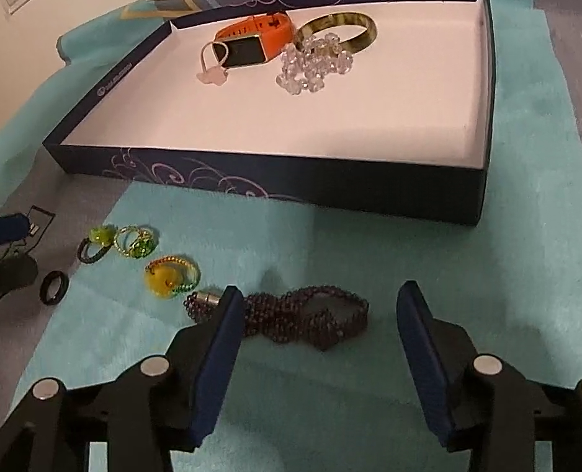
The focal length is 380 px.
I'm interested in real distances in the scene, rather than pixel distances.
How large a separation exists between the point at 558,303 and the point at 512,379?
0.203 ft

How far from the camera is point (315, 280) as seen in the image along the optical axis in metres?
0.148

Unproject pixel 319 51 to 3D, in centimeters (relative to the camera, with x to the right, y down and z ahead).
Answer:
(1.7, -11.9, 22.4)

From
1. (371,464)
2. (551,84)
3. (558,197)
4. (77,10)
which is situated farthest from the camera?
(77,10)

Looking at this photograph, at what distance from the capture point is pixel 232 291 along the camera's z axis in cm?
11.5

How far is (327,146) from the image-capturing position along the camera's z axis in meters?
0.189

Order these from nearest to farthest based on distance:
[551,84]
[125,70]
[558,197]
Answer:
[558,197], [551,84], [125,70]

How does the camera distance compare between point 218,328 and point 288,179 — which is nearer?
point 218,328

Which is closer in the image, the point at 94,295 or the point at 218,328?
the point at 218,328

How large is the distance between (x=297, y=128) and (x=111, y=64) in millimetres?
333

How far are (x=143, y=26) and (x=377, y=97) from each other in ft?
1.292

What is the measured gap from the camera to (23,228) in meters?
0.207

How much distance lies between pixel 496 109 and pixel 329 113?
93 mm

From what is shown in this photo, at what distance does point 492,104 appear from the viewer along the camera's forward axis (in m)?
0.131

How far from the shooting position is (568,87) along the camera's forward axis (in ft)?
0.527

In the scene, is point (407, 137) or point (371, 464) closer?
point (371, 464)

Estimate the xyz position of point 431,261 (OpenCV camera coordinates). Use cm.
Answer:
(5.3, 1.0, 13.6)

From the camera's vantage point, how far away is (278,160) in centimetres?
15.1

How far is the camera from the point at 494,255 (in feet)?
0.421

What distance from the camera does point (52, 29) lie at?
52.8cm

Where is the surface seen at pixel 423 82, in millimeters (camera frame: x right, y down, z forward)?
(76, -89, 198)

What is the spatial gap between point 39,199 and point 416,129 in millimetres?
282

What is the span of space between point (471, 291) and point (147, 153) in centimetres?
16.7
